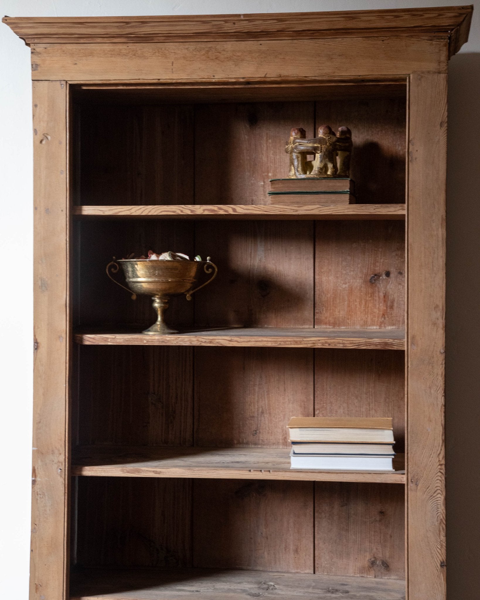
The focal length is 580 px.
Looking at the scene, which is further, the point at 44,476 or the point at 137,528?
the point at 137,528

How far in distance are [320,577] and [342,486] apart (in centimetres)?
27

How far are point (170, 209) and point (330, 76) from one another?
522mm

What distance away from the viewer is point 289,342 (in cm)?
149

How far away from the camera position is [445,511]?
1411mm

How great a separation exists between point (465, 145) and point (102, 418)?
138 cm

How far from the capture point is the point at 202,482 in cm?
180

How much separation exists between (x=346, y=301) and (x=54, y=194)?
88 centimetres

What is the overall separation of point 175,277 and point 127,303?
310mm

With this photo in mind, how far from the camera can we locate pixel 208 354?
1798mm

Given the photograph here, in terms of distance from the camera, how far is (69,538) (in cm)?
155

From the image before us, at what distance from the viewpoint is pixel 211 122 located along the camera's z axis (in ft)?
5.86

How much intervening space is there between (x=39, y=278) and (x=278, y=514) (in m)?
0.98

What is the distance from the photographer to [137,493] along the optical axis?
1814 mm

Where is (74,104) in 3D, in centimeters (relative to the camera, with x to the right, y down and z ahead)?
(-49, -58, 173)

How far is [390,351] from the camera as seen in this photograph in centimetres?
174

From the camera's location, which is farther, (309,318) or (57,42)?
(309,318)

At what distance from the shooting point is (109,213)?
152 cm

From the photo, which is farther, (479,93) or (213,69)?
(479,93)

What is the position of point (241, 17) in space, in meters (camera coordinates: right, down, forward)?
(0.00, -0.69, 1.43)

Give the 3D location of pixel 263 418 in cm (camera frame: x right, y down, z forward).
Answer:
(7, 36, 178)
